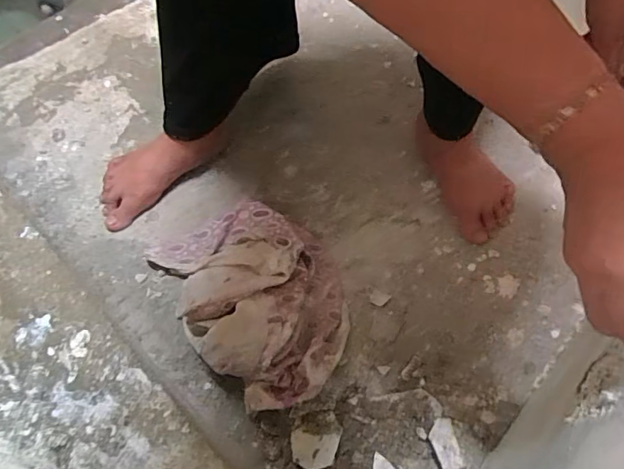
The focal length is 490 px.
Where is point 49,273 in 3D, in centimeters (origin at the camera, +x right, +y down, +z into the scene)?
(-20.1, 3.0, 37.9)

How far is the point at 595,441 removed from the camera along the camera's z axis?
28.8 cm

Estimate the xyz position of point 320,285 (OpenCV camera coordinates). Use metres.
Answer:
(0.012, 0.066, 0.632)

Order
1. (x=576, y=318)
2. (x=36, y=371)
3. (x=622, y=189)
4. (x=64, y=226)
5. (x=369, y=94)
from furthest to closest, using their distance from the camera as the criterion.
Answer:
(x=369, y=94), (x=64, y=226), (x=576, y=318), (x=36, y=371), (x=622, y=189)

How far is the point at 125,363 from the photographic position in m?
0.35

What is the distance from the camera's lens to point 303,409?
55.1 cm

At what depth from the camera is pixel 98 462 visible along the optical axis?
0.32 m

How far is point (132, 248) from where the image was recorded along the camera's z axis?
66.4cm

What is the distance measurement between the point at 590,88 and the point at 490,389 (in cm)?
39.9

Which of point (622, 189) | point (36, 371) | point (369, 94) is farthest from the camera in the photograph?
point (369, 94)

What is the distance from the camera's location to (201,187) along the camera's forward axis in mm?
717

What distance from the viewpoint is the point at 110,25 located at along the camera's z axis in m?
0.87

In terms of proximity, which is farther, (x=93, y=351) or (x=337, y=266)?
(x=337, y=266)

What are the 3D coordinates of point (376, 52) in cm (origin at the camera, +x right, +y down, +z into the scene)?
(11.0, -31.3, 84.4)

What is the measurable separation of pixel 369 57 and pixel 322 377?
55.3cm

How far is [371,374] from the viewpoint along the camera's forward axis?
0.58 metres

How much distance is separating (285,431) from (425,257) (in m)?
0.28

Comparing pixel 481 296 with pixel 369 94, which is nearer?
pixel 481 296

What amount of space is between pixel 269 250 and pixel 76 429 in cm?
31.4

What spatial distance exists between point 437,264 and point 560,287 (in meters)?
0.16

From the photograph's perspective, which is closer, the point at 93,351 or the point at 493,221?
the point at 93,351

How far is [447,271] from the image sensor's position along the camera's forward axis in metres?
0.65

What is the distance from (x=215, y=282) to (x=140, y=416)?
0.27 metres
